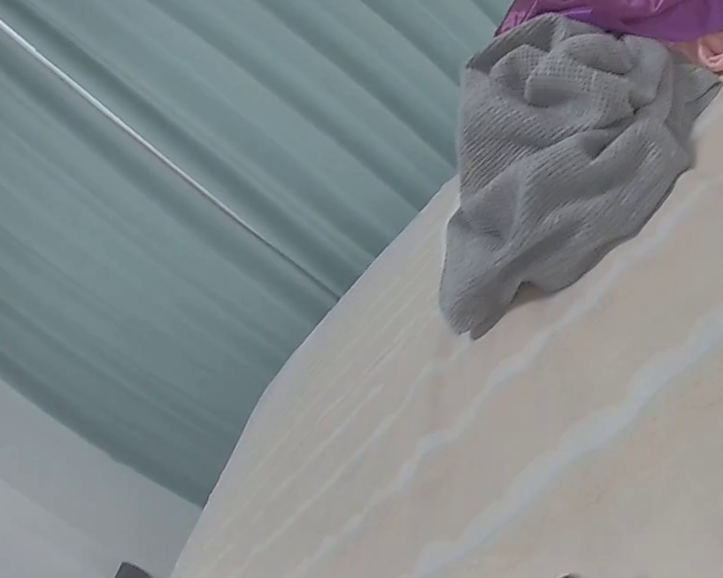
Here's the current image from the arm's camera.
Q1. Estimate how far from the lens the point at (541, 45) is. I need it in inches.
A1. 10.2 inches

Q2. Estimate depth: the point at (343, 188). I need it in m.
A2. 1.564 meters

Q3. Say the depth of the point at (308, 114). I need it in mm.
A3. 1492 millimeters

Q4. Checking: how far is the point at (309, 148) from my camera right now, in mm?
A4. 1533 millimeters

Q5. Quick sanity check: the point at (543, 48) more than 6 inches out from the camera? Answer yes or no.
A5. yes

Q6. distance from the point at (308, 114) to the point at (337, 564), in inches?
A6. 57.0 inches

